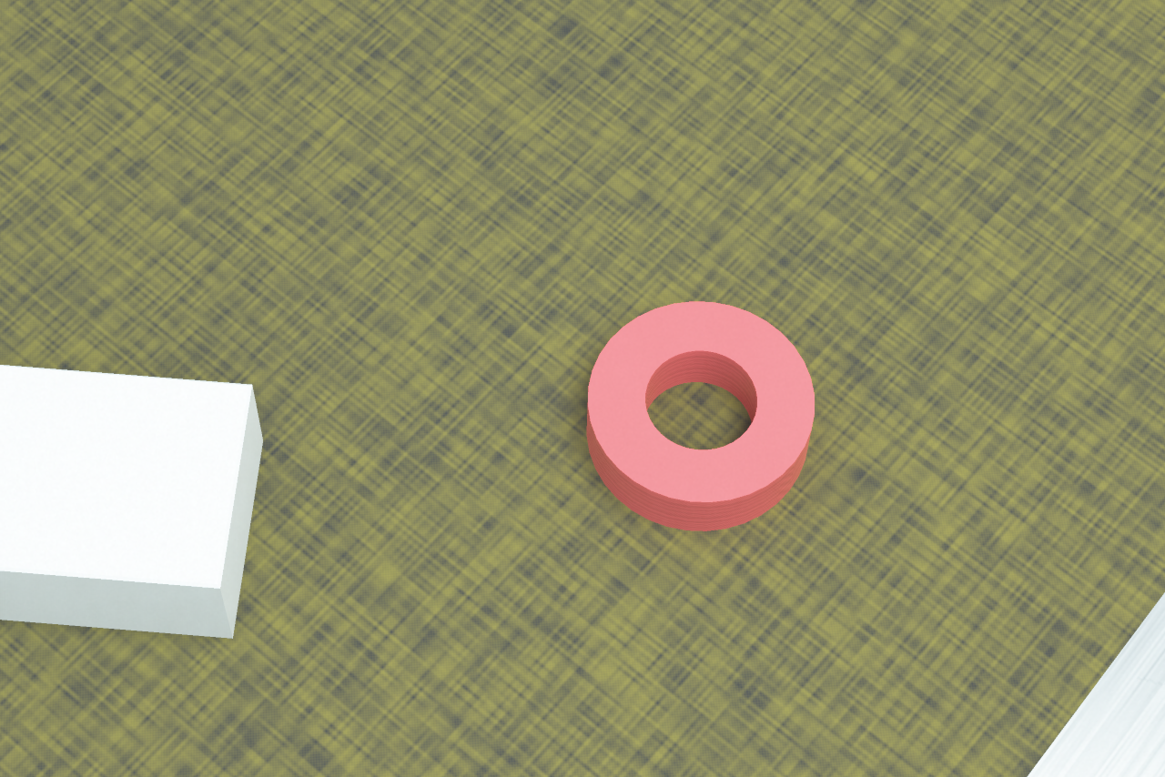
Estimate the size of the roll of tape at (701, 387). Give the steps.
Real span ≈ 6.7 cm
Edge pixels: (695, 529), (705, 302)
Apparent span = √((705 - 695)² + (529 - 302)²) = 227 px
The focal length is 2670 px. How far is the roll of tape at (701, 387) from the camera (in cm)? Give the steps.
Depth = focal length · real span / apparent span = 2670 · 6.7 / 227 = 78.8 cm
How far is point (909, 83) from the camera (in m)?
0.84
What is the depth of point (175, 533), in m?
0.72
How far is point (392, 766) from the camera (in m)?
0.73
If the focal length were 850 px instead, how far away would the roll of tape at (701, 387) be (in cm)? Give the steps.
Depth = focal length · real span / apparent span = 850 · 6.7 / 227 = 25.1 cm
